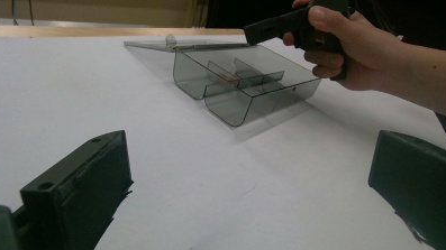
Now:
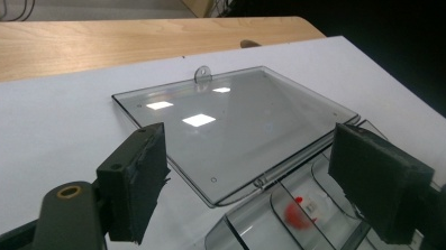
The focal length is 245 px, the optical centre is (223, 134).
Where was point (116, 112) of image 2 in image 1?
[126, 48]
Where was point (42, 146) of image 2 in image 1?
[95, 53]
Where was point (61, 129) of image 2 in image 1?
[102, 50]
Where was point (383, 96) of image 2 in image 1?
[295, 58]
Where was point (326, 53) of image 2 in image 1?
hidden
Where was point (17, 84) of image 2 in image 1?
[78, 37]
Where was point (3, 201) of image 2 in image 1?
[85, 63]
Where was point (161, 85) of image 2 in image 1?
[148, 42]
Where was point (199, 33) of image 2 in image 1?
[169, 33]
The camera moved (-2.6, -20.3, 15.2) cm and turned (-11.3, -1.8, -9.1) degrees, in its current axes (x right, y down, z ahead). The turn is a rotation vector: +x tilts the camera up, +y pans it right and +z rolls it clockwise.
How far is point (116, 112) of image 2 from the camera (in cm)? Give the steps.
In image 1: (126, 48)
Lens distortion: small
With the camera's turn undone = (126, 48) rotated by (11.3, 1.8, 9.1) degrees = (146, -25)
Shift in y = -25 - 112 = -137 px
Pixels from centre = -25 - 134 = -159 px
Depth = (focal length × move down - pixels from centre × move ahead) / shift = (245 × (-20.3) - (-159) × 15.2) / (-137) = (-4973.5 - (-2416.8)) / (-137) = -2556.7 / (-137) = 18.7 cm
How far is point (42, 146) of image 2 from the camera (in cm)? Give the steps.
In image 1: (95, 53)
Lens distortion: small
With the camera's turn undone = (95, 53) rotated by (11.3, 1.8, 9.1) degrees = (112, -24)
Shift in y = -24 - 146 = -170 px
Pixels from centre = -24 - 134 = -158 px
Depth = (focal length × move down - pixels from centre × move ahead) / shift = (245 × (-20.3) - (-158) × 15.2) / (-170) = (-4973.5 - (-2401.6)) / (-170) = -2571.9 / (-170) = 15.1 cm
